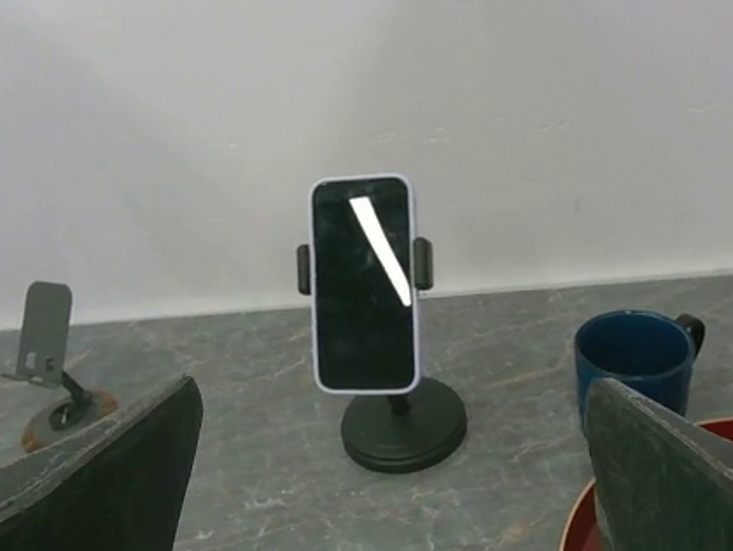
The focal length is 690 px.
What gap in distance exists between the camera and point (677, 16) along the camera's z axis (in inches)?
25.24

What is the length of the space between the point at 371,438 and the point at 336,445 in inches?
1.59

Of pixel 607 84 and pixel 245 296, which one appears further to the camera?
pixel 245 296

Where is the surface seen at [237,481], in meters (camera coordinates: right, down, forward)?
(-0.111, 0.178, 0.587)

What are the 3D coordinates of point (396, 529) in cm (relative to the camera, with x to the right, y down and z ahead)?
(2.3, 19.3, 51.1)

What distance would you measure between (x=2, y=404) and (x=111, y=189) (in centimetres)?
26.9

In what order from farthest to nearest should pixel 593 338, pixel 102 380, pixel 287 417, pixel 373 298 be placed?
pixel 102 380 → pixel 287 417 → pixel 593 338 → pixel 373 298

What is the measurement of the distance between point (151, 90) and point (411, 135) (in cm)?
28.6

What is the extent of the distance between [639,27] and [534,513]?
464mm

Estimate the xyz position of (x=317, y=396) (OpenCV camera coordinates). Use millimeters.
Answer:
(-47, 119, 670)

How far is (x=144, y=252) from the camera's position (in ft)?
2.815

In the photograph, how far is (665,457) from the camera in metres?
0.103

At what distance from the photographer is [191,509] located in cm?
56.8

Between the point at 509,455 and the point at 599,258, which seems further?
the point at 599,258

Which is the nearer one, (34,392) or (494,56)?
(494,56)

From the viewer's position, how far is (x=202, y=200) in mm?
812

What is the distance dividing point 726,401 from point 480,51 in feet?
1.316

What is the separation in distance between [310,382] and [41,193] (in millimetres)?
418

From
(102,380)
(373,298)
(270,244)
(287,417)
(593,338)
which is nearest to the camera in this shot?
(373,298)

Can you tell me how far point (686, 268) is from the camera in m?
0.761

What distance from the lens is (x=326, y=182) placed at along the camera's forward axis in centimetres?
47.3

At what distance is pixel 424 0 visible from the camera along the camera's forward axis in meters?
0.669

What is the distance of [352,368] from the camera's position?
0.472 metres
